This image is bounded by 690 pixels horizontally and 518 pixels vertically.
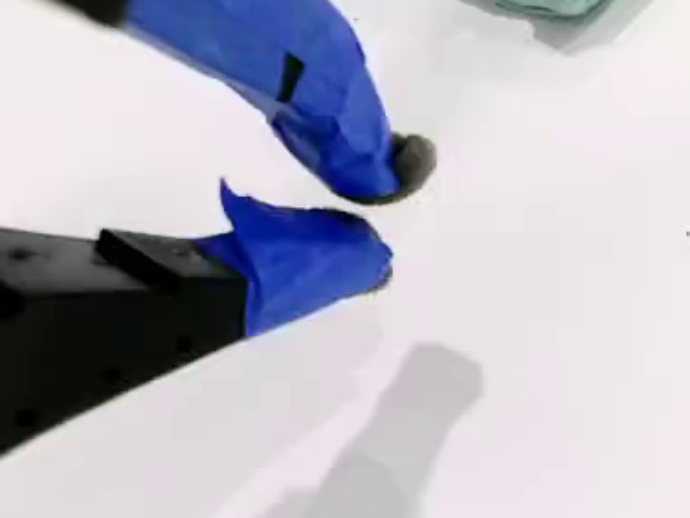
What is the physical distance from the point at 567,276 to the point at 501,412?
0.138 ft

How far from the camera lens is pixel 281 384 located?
19.2 cm

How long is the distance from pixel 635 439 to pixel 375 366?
0.212ft

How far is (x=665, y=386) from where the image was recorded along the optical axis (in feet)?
0.479

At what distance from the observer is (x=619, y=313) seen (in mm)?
165

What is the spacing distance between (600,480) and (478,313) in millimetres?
56

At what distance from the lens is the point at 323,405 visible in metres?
0.182

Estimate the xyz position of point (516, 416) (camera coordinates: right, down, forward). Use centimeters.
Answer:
(3.5, 3.5, 15.6)

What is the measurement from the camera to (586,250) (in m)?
0.183

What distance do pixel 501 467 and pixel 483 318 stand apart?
1.70 inches

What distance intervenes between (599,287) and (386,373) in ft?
0.175

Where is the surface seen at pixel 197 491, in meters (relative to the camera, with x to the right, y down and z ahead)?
(-0.031, 0.056, 0.177)

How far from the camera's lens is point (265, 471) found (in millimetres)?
173

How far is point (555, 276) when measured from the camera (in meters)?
0.181

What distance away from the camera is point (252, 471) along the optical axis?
0.574 feet

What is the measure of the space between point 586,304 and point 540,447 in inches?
1.58

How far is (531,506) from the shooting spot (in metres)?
0.140

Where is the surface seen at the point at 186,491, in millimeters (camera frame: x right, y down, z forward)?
(-34, 56, 178)
